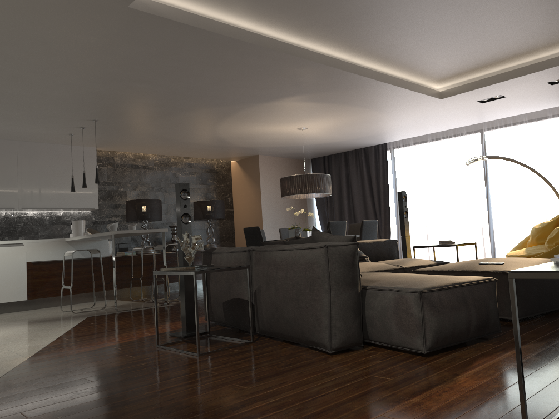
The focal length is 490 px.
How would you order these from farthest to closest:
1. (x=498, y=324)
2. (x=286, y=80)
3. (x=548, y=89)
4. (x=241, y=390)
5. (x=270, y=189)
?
(x=270, y=189), (x=548, y=89), (x=286, y=80), (x=498, y=324), (x=241, y=390)

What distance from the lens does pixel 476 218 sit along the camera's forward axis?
8.44 metres

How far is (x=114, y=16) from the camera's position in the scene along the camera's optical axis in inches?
152

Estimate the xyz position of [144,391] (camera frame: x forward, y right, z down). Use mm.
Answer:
(2592, -680, 928)

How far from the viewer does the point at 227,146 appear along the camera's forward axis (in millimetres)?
8952

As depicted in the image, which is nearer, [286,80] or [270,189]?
[286,80]

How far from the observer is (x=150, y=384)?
107 inches

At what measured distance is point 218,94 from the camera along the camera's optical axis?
5.87 m

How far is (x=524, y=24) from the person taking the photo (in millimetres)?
4565

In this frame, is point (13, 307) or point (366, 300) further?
point (13, 307)

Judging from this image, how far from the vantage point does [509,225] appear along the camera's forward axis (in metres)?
8.01

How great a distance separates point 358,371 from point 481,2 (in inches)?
132

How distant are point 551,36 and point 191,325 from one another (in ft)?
15.1

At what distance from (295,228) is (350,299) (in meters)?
4.40

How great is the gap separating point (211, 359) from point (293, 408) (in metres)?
1.20

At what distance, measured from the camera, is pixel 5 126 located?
274 inches

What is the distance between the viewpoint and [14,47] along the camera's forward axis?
4379mm

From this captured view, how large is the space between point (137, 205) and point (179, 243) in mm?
5121

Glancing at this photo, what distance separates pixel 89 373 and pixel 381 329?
179cm

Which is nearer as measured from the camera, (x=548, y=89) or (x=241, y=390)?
(x=241, y=390)

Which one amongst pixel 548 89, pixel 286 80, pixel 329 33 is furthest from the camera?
pixel 548 89

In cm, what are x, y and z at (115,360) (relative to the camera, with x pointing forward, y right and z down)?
(341, -108, 101)

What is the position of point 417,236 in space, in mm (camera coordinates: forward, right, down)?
(9224, 2670, 522)
